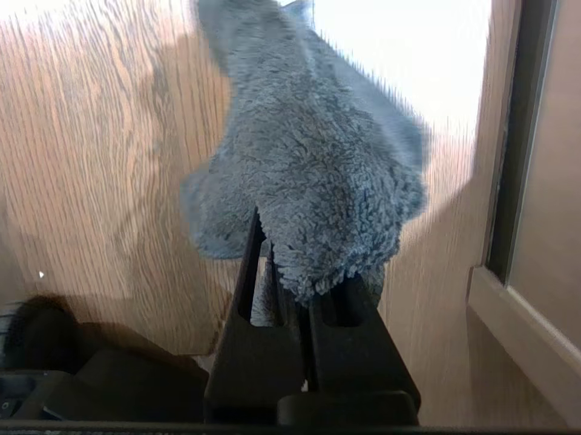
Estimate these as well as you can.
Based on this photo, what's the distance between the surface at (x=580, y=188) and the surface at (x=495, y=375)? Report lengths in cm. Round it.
38 cm
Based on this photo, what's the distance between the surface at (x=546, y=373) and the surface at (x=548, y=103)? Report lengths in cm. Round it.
27 cm
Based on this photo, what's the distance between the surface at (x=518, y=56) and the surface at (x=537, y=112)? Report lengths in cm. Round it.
7 cm
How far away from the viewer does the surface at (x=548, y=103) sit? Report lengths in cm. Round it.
39 cm
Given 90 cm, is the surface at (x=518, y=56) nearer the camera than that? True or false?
true
